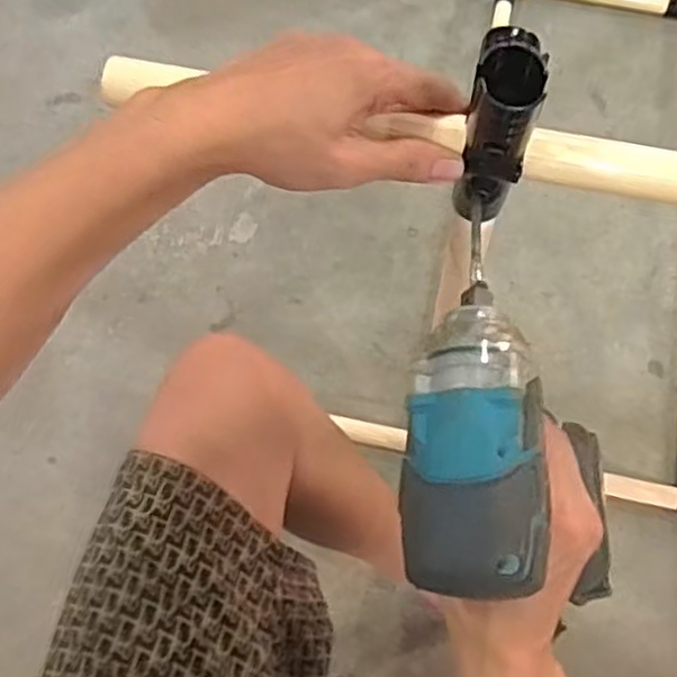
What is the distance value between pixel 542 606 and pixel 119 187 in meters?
0.276

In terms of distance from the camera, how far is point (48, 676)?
512 mm

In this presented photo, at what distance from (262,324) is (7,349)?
75.4cm

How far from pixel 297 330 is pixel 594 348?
1.370ft

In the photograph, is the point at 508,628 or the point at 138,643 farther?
the point at 138,643

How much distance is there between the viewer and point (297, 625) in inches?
22.63

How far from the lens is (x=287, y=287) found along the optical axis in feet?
3.578

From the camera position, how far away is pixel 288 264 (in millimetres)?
1103

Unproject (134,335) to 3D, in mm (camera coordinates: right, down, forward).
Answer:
(-281, -7, 1087)

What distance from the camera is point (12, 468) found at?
102.6cm

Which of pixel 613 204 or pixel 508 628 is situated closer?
pixel 508 628

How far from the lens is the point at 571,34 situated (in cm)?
121.1

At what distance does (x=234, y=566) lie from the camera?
54.4 centimetres

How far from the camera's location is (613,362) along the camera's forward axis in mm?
1040

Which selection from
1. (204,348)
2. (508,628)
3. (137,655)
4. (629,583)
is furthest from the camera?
(629,583)

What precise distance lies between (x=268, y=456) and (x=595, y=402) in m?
0.584

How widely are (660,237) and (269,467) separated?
0.753m

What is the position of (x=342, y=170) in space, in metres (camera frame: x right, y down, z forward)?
(0.003, -0.081, 0.361)

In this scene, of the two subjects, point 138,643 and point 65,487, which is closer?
point 138,643

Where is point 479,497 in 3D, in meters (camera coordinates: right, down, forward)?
(0.061, 0.067, 0.324)

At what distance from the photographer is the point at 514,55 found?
1.094ft

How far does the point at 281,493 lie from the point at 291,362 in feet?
1.514

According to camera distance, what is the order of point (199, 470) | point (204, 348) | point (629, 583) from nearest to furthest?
point (199, 470), point (204, 348), point (629, 583)
